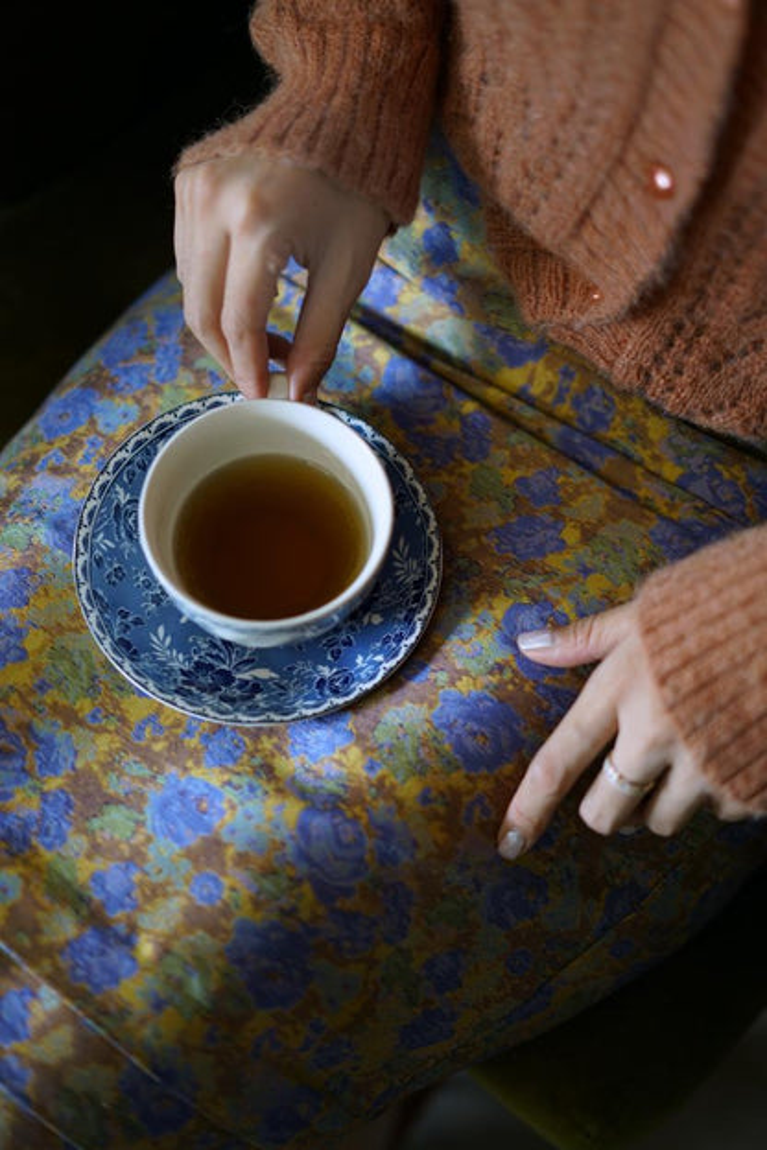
how wide would u say the blue and white saucer is
Round it. -> 5 in
Before I do anything, I need to know how wide the white teacup is. Round it. -> 4 in
i need the depth for the white teacup
Round it. -> 25 in
Kindly provide the distance between the blue and white saucer at (222,662) and the white teacup at (251,441). Round it. -> 3 in
From the camera, how far is the blue and white saucer? Round it. -> 24 in
